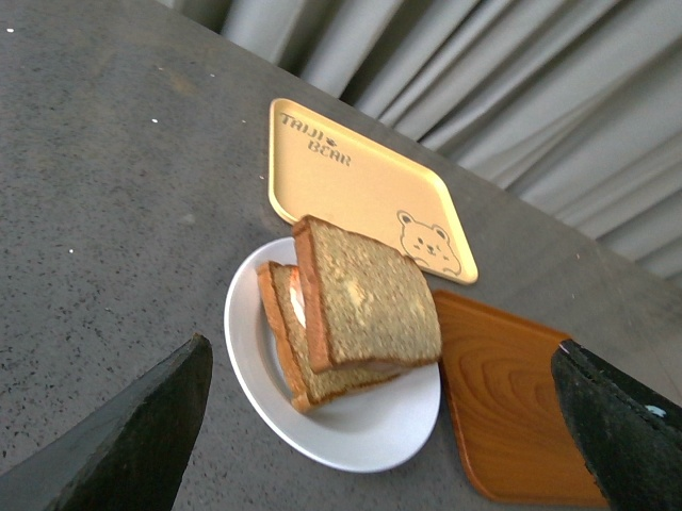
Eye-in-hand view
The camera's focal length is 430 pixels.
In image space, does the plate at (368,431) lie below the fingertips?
Yes.
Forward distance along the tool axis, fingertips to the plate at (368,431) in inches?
Approx. 5.2 inches.
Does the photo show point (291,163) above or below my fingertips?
Above.
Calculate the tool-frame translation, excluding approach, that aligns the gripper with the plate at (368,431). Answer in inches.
0.5 inches right / 7.8 inches down.
